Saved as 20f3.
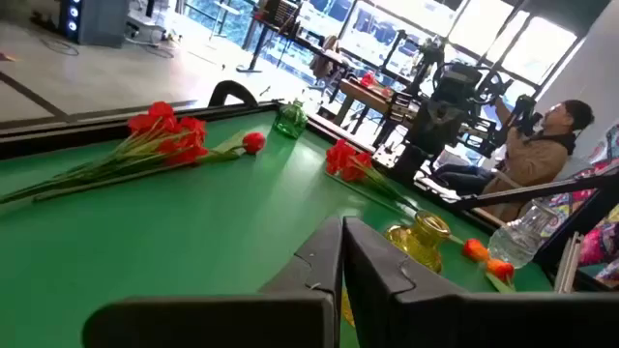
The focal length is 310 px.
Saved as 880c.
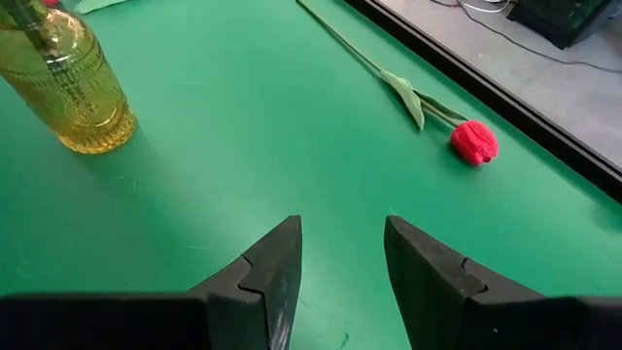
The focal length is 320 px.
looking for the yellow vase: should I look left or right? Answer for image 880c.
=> left
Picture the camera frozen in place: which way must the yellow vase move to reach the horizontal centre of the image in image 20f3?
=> left
